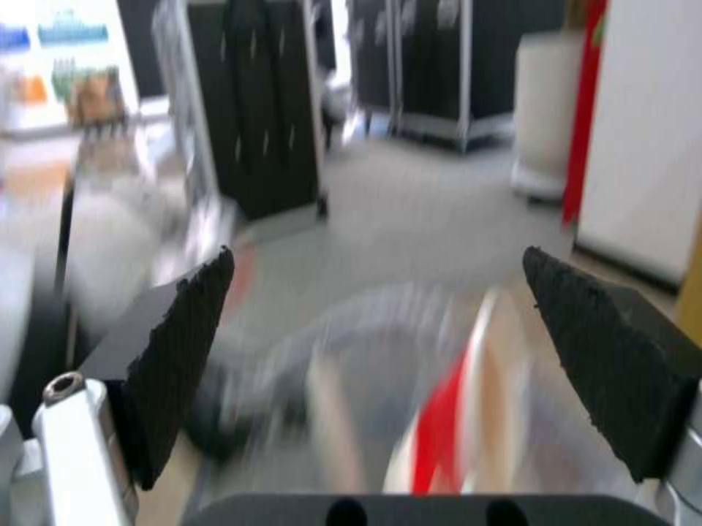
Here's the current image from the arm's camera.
depth to pixel column 684, row 175:
0.780 metres
lens-to-pixel column 370, row 365 distance:
0.800 metres
pixel column 672, row 101 distance from pixel column 684, row 175:
0.127 metres
pixel column 613, row 174 ↔ pixel column 647, row 33 distance:
0.249 metres
camera depth of pixel column 613, row 174:
0.917 metres
pixel column 647, row 33 camera depth:
0.800 metres
d(pixel column 370, row 365, pixel column 632, row 135):
0.770 metres
camera range to pixel column 642, row 227:
0.873 metres
